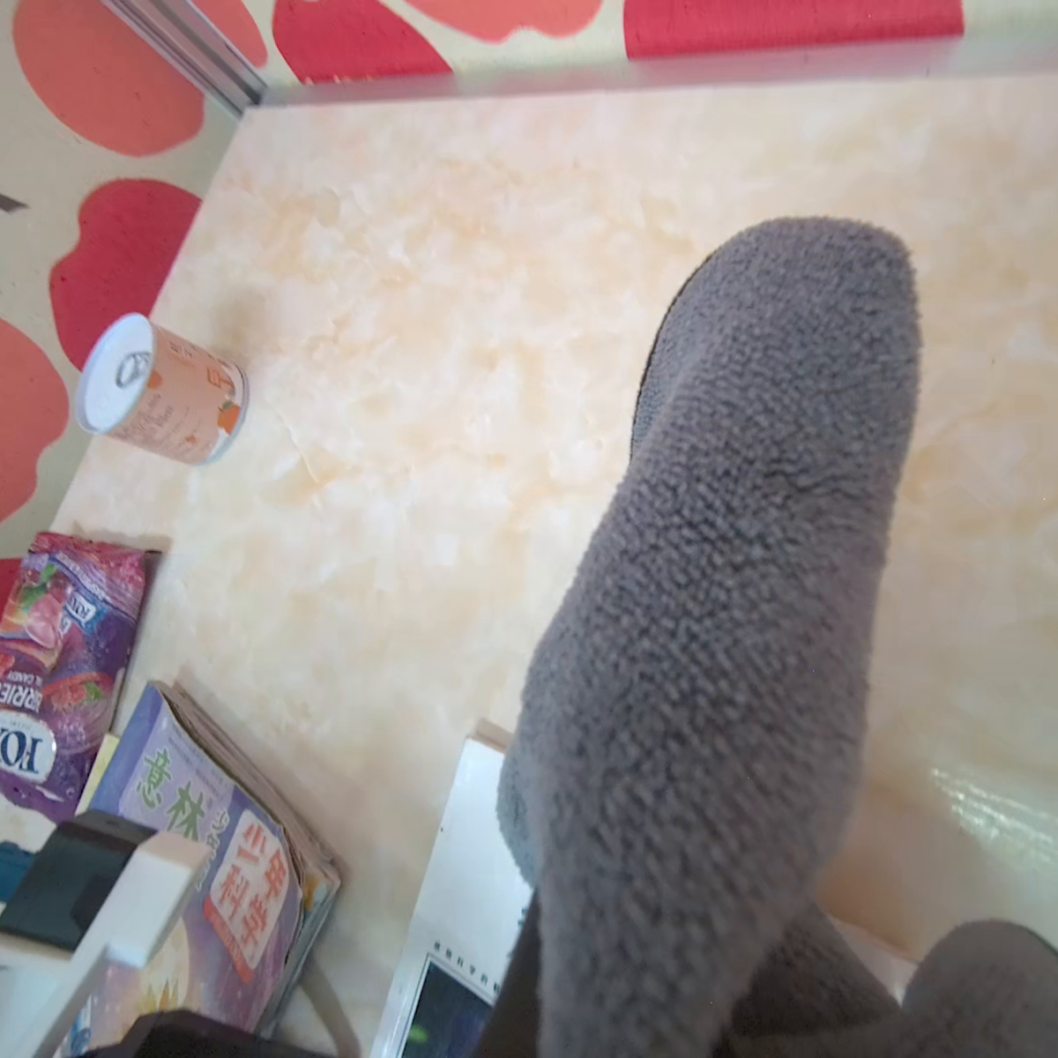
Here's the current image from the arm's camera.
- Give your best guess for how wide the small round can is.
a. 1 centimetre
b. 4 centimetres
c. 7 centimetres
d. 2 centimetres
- c
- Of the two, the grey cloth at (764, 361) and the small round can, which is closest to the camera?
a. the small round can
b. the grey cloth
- b
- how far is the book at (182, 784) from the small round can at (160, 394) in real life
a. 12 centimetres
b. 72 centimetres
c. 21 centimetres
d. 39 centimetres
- c
